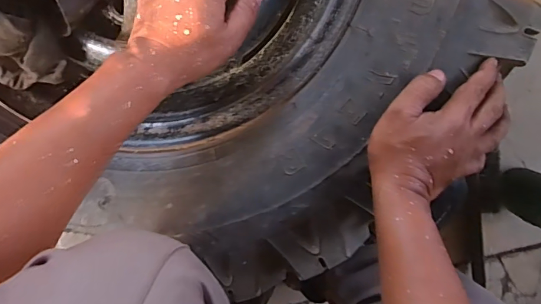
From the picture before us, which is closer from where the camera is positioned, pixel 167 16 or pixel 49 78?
pixel 167 16

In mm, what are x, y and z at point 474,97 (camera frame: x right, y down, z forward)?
(178, -48, 363)

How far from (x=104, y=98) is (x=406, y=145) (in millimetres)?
238

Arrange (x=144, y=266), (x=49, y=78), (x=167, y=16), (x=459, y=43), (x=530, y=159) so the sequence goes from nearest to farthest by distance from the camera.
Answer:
(x=144, y=266) → (x=167, y=16) → (x=459, y=43) → (x=49, y=78) → (x=530, y=159)

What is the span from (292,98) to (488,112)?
6.96 inches

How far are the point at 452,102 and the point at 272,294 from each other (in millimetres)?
418

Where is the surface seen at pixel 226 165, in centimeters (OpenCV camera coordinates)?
(-4.2, 1.3, 40.8)

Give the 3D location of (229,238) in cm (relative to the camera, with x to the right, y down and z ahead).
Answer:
(-3.8, 8.2, 40.5)

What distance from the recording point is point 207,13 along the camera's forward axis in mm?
330

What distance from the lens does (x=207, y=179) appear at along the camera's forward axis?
40.8 centimetres

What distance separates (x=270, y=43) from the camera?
452 millimetres

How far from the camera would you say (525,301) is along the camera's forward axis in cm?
64.4

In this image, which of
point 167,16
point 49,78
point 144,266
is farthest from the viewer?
point 49,78

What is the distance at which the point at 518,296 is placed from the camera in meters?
0.641

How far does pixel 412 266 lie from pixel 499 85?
0.613 feet

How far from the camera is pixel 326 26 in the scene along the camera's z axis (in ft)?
1.334

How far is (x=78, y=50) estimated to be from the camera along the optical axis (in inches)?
16.24

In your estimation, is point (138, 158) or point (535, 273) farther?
point (535, 273)

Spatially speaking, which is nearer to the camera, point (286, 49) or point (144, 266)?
point (144, 266)

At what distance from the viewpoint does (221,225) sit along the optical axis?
0.403 meters

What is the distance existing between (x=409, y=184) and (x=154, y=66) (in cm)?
22.6

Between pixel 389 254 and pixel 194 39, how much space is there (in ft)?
0.749

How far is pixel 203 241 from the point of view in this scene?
0.406 metres
